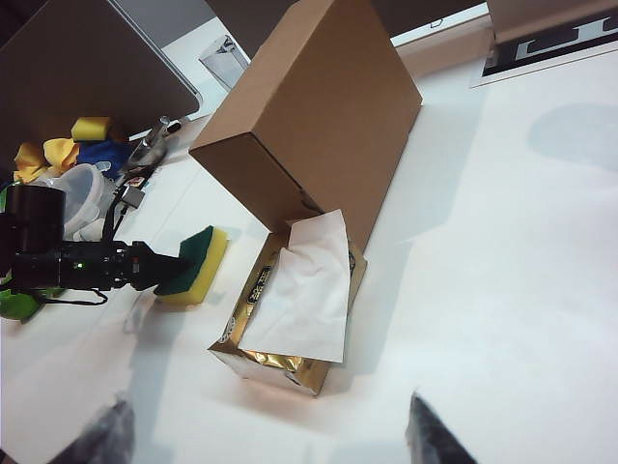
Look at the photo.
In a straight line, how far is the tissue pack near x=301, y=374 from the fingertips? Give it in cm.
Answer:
25.9 cm.
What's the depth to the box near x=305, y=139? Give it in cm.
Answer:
37.8 cm.
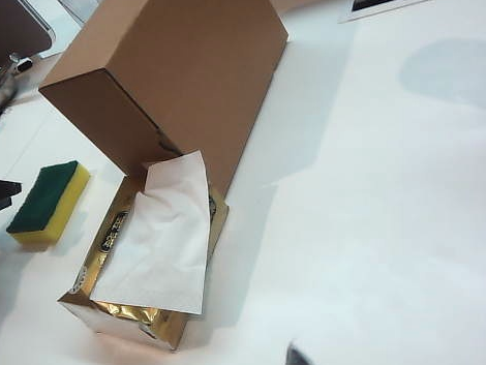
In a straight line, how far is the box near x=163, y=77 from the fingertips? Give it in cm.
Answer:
30.6 cm.
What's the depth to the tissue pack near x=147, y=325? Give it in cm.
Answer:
33.6 cm.
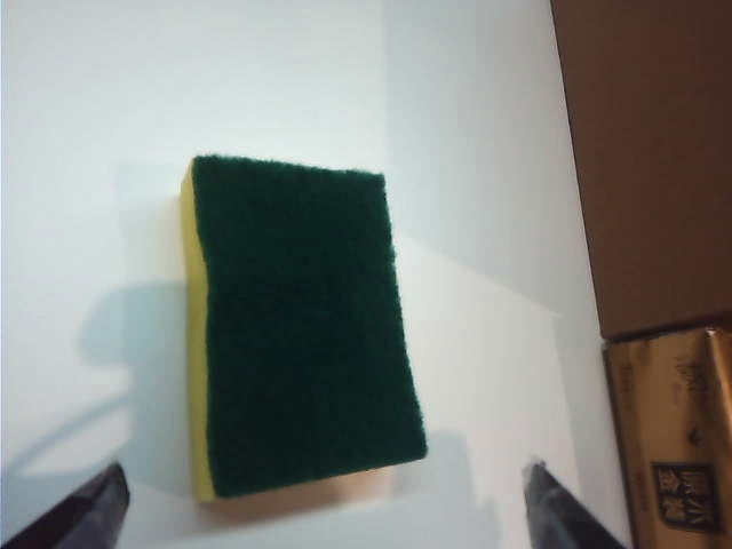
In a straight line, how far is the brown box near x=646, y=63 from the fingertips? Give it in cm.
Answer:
26.3 cm.
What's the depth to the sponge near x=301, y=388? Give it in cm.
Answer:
15.7 cm.
